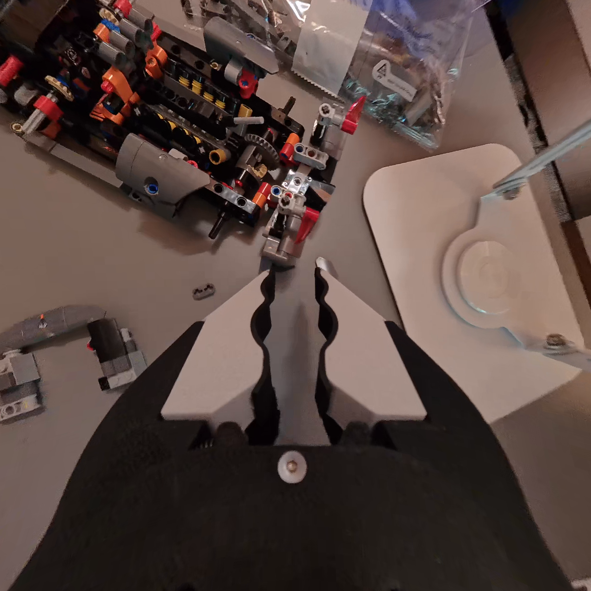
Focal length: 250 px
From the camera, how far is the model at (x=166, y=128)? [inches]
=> Approx. 5.7 inches.
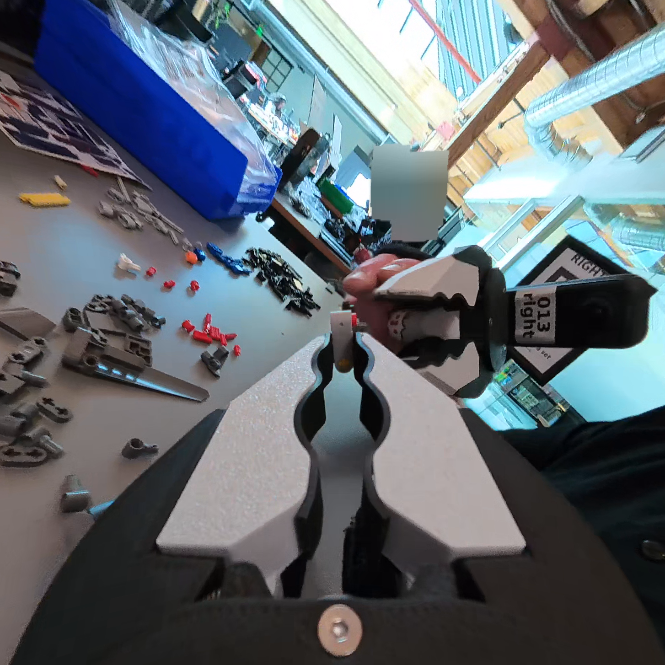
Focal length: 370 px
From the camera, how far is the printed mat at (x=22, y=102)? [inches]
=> Approx. 16.4 inches.
